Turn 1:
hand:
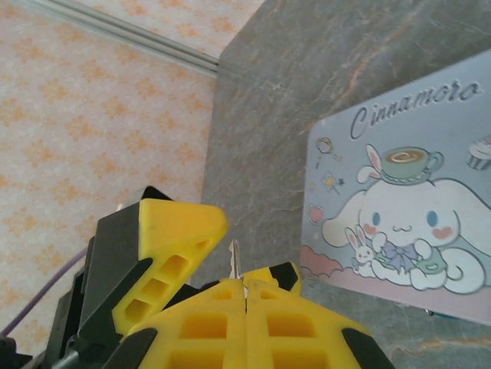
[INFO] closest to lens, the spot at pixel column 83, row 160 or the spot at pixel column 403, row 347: The spot at pixel column 403, row 347
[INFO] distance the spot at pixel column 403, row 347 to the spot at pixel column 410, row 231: 0.12 metres
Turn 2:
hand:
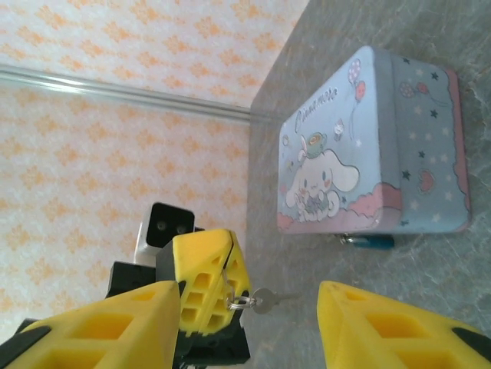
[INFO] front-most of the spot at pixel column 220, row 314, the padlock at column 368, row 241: The spot at pixel column 220, row 314
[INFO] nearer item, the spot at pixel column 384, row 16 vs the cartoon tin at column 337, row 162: The cartoon tin at column 337, row 162
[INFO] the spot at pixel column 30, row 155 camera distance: 0.73 metres
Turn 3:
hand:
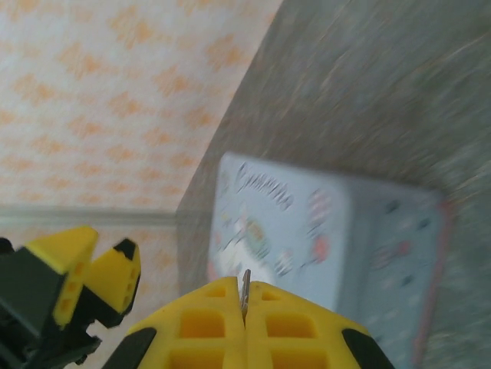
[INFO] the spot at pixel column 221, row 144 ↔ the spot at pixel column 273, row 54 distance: 0.20 metres
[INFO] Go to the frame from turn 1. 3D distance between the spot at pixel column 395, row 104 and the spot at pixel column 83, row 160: 0.66 metres
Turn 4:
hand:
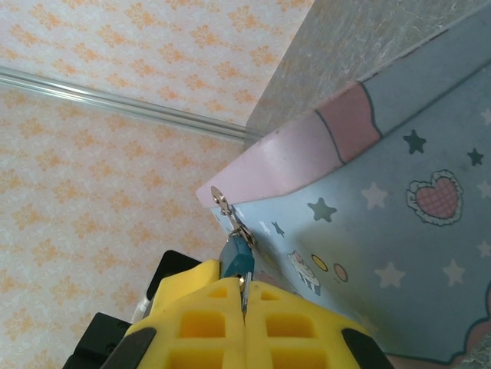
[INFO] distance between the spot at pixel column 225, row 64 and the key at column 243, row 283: 0.64 metres
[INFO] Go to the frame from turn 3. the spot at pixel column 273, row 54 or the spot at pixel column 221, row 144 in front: The spot at pixel column 273, row 54
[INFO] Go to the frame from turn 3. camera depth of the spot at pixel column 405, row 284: 0.15 metres
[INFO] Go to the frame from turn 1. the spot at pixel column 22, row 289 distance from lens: 0.58 metres
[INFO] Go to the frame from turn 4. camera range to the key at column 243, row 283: 0.09 metres
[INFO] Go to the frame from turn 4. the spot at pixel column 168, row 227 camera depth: 0.75 metres
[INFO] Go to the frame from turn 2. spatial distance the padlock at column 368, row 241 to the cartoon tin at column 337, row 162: 0.08 metres
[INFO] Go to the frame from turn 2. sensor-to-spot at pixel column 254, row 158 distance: 0.75 metres
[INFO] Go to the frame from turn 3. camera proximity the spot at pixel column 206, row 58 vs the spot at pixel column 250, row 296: The spot at pixel column 250, row 296
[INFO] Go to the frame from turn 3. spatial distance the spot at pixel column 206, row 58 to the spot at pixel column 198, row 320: 0.41 metres
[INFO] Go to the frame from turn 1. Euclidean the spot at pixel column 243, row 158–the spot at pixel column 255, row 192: 0.09 metres
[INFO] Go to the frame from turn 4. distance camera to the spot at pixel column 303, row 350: 0.06 metres
